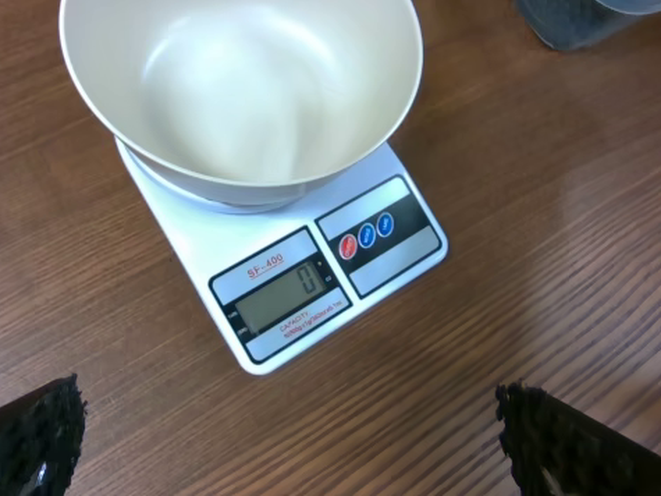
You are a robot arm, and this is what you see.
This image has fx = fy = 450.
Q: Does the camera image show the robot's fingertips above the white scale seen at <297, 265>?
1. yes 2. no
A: 2.
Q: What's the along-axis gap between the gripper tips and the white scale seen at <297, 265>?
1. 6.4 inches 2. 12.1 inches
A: 1.
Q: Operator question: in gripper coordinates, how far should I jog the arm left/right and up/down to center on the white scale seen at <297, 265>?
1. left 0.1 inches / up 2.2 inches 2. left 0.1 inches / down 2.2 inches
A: 2.
